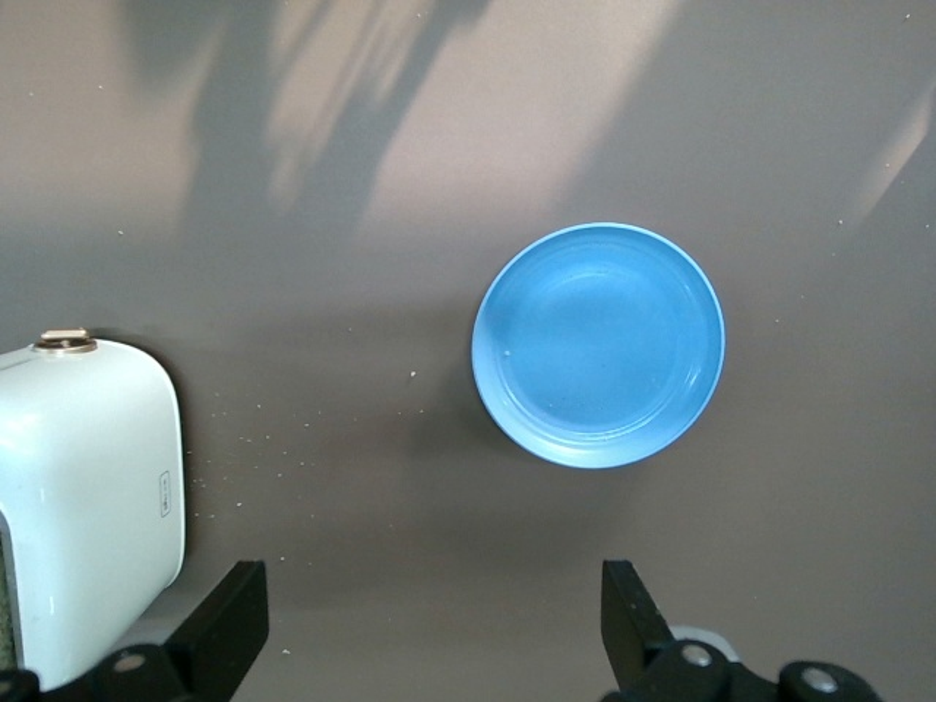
If every pixel's x were replaced by width minus x, which side would the white toaster land on, right or left?
(A) right
(B) left
Answer: A
If the two vertical halves of the frame changed places, would the white toaster be found to the left of the centre line?
(A) no
(B) yes
Answer: A
